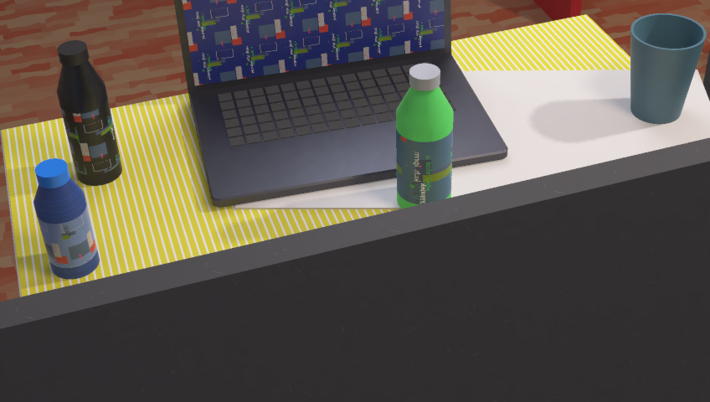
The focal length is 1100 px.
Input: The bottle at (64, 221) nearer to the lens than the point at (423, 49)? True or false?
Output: True.
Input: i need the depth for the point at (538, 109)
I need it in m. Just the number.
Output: 1.29
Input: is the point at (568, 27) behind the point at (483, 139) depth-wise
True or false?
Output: True.
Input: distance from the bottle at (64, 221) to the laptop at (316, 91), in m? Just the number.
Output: 0.38
